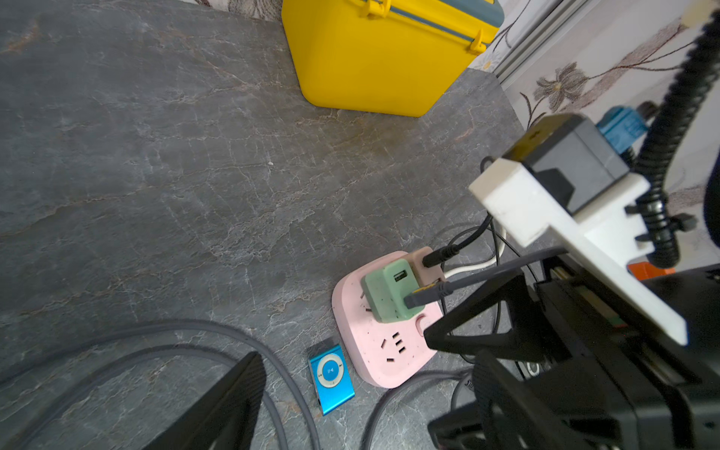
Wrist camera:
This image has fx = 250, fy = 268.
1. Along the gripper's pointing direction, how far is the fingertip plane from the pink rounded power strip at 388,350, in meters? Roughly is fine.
In the gripper's forward direction, the gap from the tips to the pink rounded power strip at 388,350 measures 0.08 m.
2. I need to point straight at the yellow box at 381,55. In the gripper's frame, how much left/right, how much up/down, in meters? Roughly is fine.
The alignment correction needed for the yellow box at 381,55 in gripper coordinates is 0.02 m right and 0.12 m up.
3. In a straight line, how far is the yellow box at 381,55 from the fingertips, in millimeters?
The Euclidean distance from the gripper fingertips to the yellow box at 381,55 is 274 mm.
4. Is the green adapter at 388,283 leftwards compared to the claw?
no
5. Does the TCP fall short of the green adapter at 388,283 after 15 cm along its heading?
no
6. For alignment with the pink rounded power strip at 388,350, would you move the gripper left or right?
Horizontally, the pink rounded power strip at 388,350 is offset from the gripper to the right.
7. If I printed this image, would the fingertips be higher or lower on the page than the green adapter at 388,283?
In the image, the fingertips appear lower than the green adapter at 388,283.
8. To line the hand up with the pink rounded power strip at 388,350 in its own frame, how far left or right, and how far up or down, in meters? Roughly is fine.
To line the gripper up with the pink rounded power strip at 388,350 in its own frame, it should move 0.02 m right and 0.10 m down.
